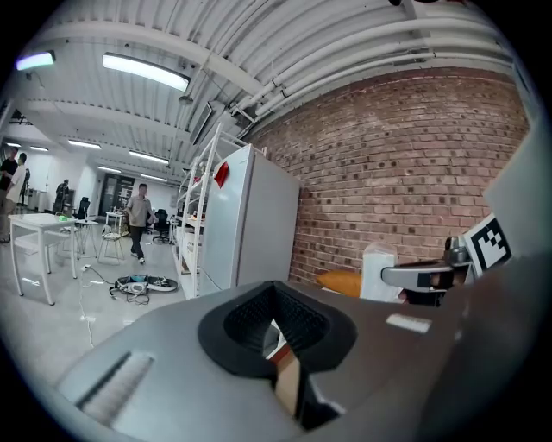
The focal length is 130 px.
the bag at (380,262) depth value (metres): 0.17
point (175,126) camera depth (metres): 2.07
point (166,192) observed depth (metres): 4.28
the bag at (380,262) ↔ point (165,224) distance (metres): 5.90
